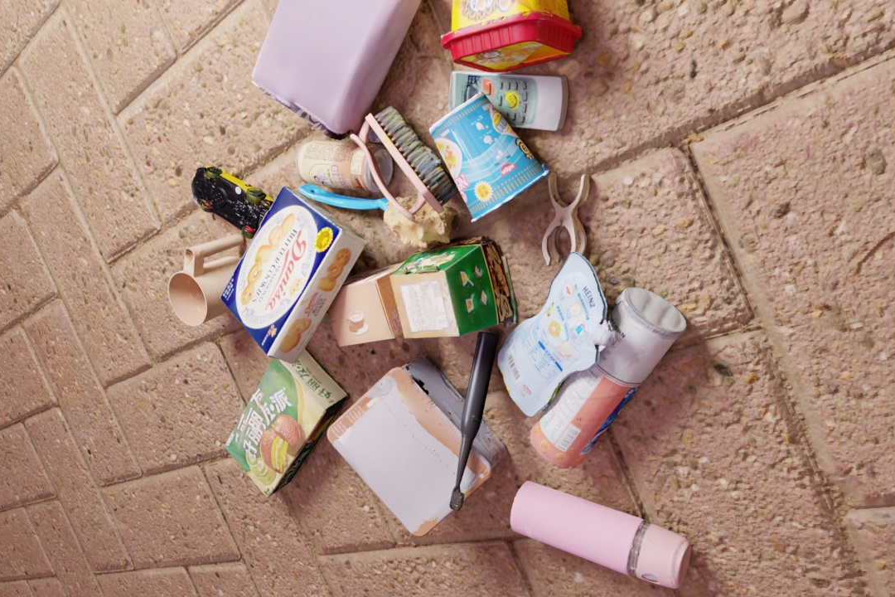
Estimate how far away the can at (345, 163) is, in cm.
95.5
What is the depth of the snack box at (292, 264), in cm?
98.1
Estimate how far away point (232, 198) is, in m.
1.083
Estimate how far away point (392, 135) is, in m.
0.914
